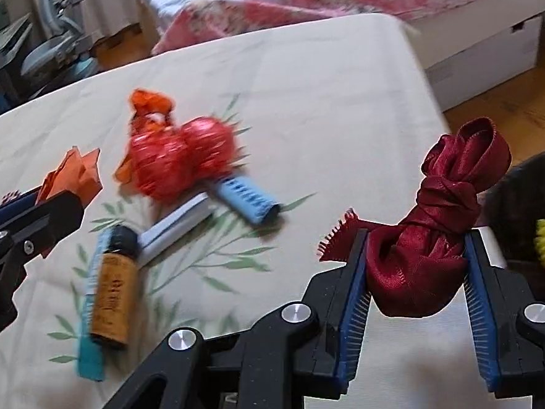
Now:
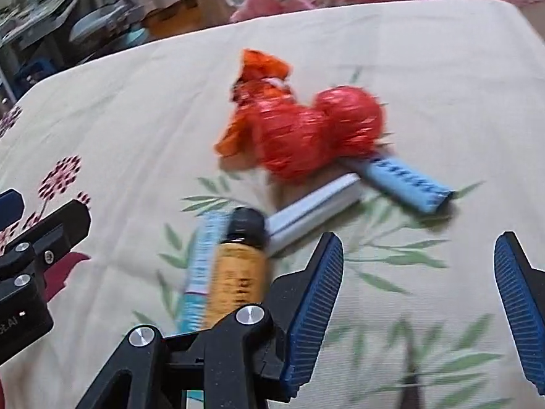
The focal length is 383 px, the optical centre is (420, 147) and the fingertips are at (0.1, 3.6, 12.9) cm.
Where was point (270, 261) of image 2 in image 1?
[143, 269]
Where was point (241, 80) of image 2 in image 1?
[135, 115]
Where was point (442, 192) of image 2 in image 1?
[268, 205]
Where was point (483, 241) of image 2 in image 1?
[304, 247]
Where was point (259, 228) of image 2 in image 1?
[132, 242]
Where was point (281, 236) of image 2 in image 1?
[150, 248]
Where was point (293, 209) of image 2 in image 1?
[159, 225]
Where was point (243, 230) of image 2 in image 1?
[119, 243]
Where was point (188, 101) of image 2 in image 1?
[102, 136]
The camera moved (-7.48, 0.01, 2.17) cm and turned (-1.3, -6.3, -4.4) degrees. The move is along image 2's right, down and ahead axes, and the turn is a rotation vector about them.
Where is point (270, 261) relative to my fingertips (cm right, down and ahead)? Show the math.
Match in image 1: (143, 269)
Lens distortion: too large to triangulate
Depth by eye ≈ 17.3 cm
Right of the camera ≈ -7.4 cm
Down from the camera ≈ 5.6 cm
From the fingertips = (right, down, depth) - fingertips = (-7.4, 5.6, 17.3) - (0.1, 3.6, 12.9) = (-7.5, 2.0, 4.4) cm
Between the fingers? no
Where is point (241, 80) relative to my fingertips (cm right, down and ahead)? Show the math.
Match in image 1: (135, 115)
Lens distortion: too large to triangulate
Depth by eye ≈ 25.4 cm
Right of the camera ≈ -13.0 cm
Down from the camera ≈ -4.9 cm
From the fingertips = (right, down, depth) - fingertips = (-13.0, -4.9, 25.4) - (0.1, 3.6, 12.9) = (-13.1, -8.5, 12.5) cm
Between the fingers? no
